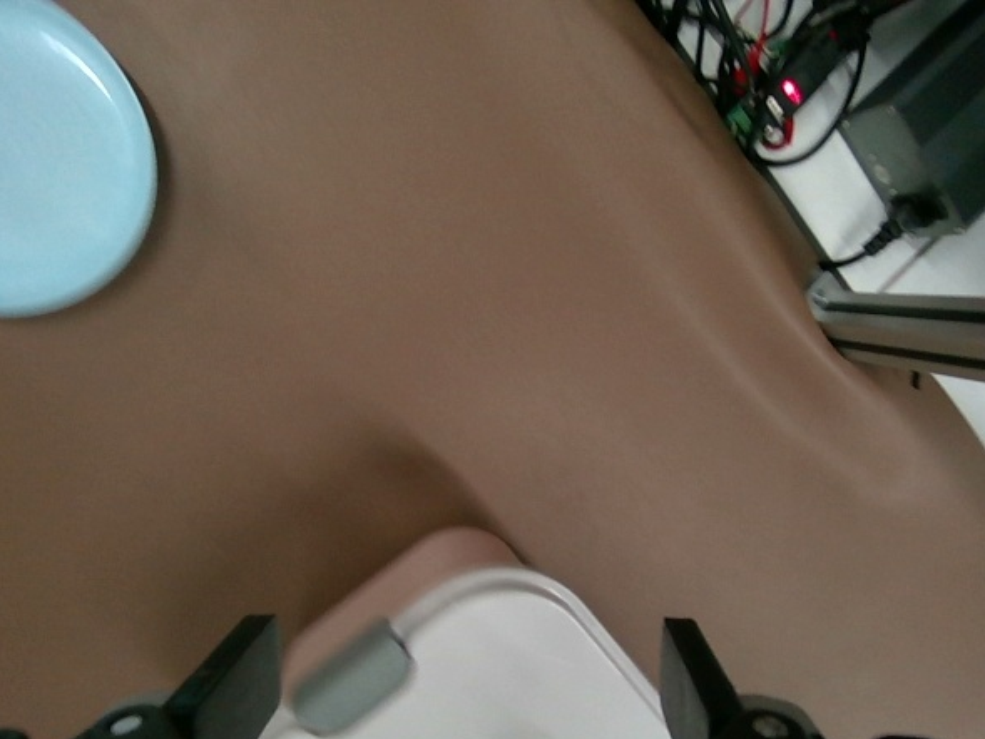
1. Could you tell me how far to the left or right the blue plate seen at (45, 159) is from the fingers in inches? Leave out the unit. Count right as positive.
-10.5
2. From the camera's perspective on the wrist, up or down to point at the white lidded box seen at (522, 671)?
down
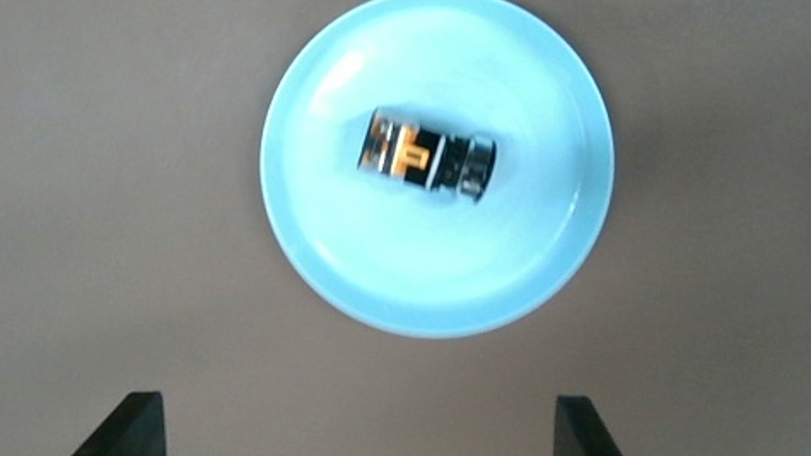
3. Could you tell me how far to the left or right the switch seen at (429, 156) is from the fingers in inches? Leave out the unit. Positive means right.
0.9
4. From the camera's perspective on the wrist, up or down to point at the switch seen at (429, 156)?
up
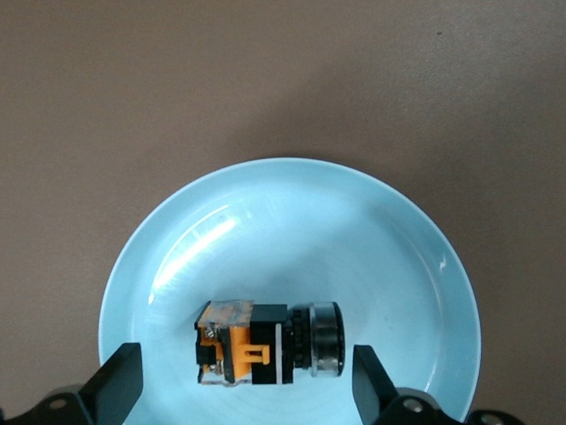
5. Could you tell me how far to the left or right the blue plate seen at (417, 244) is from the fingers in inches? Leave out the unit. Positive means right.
3.2
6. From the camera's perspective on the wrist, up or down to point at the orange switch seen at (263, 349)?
up
